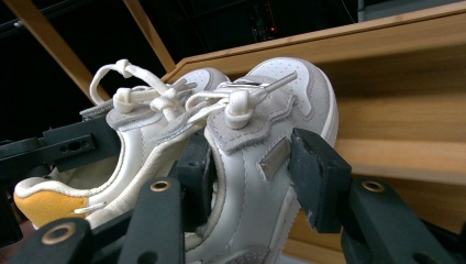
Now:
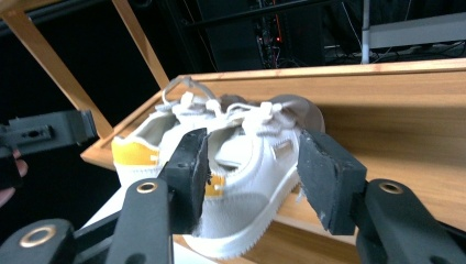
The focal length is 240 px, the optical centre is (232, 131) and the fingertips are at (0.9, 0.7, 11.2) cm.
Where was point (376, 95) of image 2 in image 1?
[403, 42]
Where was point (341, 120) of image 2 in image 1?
[366, 69]
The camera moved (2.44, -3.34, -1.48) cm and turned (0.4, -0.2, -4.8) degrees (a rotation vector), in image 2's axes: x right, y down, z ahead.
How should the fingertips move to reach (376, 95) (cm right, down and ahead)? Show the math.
Same point in image 1: (403, 42)
Lens distortion: small
Without the rotation = (403, 42) rotated by (-0.4, 0.2, 4.8) degrees = (411, 58)
Disparity in y = 58 − 95 = -37 px
Pixels from centre = 58 − 131 = -73 px
Depth = (focal length × move down − pixels from centre × move ahead) ÷ disparity = (240 × (-3.34) − (-73) × (-1.48)) ÷ (-37) = (-801.6 − 108.04) ÷ (-37) = -909.64 ÷ (-37) = 24.6 cm
Right of the camera ≈ 14.9 cm
Down from the camera ≈ -3.8 cm
From the fingertips = (right, down, depth) − fingertips = (14.9, -3.8, 24.6) − (0.9, 0.7, 11.2) = (14.0, -4.5, 13.4) cm
Between the fingers? no
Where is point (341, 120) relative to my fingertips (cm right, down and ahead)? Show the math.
Same point in image 1: (366, 69)
Lens distortion: small
Without the rotation = (366, 69) rotated by (-0.4, 0.2, 4.8) degrees = (372, 82)
Disparity in y = 82 − 120 = -38 px
Pixels from centre = 82 − 131 = -49 px
Depth = (focal length × move down − pixels from centre × move ahead) ÷ disparity = (240 × (-3.34) − (-49) × (-1.48)) ÷ (-38) = (-801.6 − 72.52) ÷ (-38) = -874.12 ÷ (-38) = 23.0 cm
Right of the camera = (x − centre x) × depth ÷ focal length = (341 − 232) × 23.0 ÷ 240 = 10.4 cm
Down from the camera = (y − centre y) × depth ÷ focal length = (120 − 131) × 23.0 ÷ 240 = -1.1 cm
From the fingertips = (right, down, depth) − fingertips = (10.4, -1.1, 23.0) − (0.9, 0.7, 11.2) = (9.5, -1.8, 11.8) cm
Between the fingers? no
